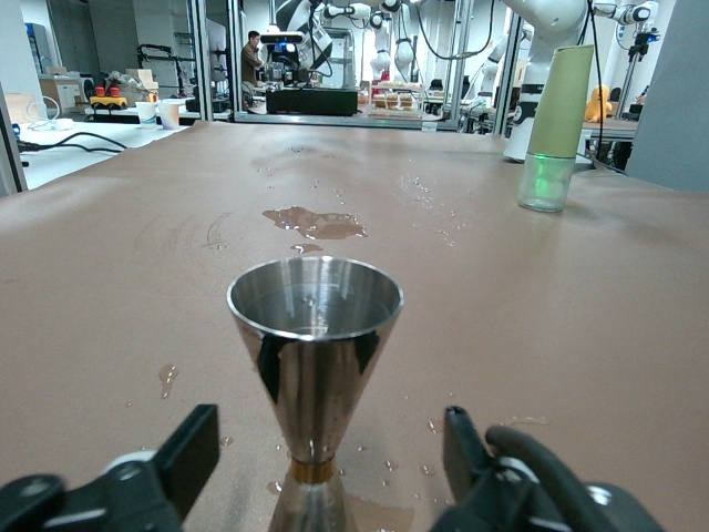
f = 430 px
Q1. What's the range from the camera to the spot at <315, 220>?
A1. Approximately 572mm

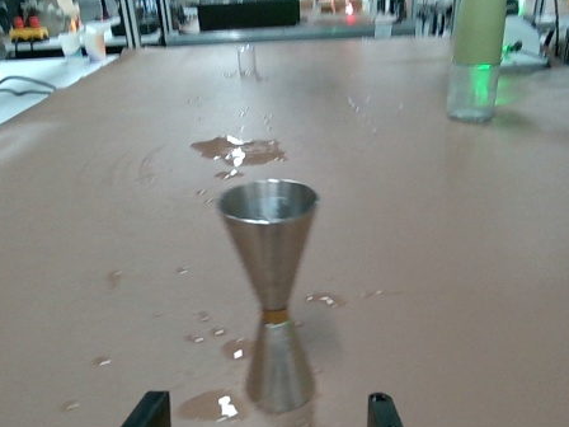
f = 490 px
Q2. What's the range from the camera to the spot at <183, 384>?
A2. Approximately 284mm

